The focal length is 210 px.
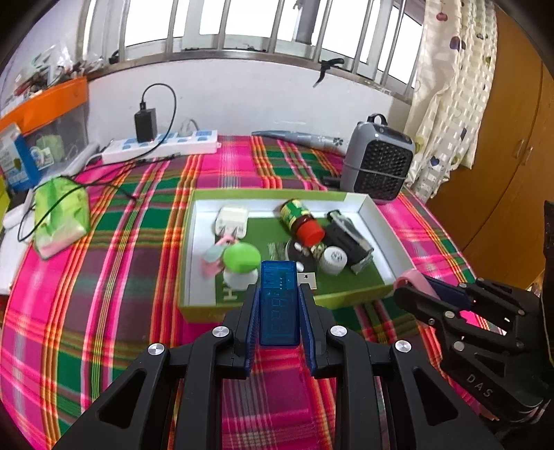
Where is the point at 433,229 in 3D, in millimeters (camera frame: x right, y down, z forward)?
(303, -12, 330)

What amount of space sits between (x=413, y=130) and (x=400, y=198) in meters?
0.364

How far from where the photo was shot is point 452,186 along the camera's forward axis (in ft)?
2.507

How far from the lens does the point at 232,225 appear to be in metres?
0.217

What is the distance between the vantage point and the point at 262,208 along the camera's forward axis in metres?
0.269

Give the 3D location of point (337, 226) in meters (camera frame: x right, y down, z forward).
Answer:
(0.074, -0.011, 0.250)

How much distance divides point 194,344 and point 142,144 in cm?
42.2

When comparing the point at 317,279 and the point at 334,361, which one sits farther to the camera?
the point at 317,279

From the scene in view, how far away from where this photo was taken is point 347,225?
0.259 meters

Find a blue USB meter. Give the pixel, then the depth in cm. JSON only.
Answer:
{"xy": [279, 305], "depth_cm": 11.3}

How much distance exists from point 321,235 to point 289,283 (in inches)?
4.91

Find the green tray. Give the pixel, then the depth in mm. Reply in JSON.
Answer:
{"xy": [201, 313], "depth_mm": 149}

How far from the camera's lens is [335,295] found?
16.6cm

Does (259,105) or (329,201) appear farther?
(259,105)

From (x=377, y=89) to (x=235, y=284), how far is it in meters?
0.764

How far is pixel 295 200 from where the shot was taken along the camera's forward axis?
0.248 metres

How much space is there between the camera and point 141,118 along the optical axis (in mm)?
302

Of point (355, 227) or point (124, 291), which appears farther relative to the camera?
point (355, 227)

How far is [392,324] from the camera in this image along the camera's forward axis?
0.187 meters
